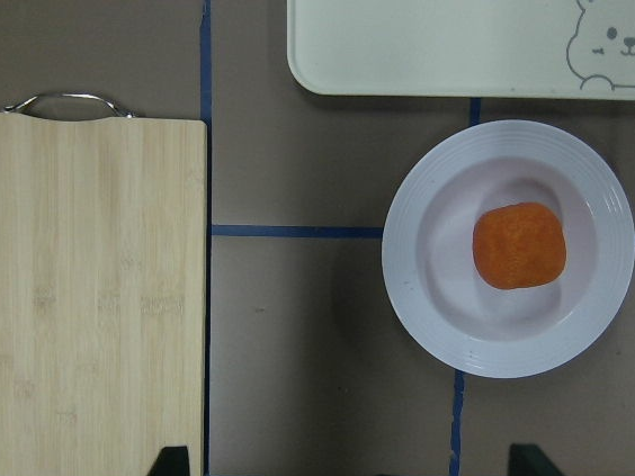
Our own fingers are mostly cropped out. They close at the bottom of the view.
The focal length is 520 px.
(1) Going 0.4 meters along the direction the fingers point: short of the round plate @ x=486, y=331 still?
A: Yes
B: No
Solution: B
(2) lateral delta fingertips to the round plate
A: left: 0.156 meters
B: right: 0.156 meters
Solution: B
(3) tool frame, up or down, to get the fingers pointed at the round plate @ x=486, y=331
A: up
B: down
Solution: B
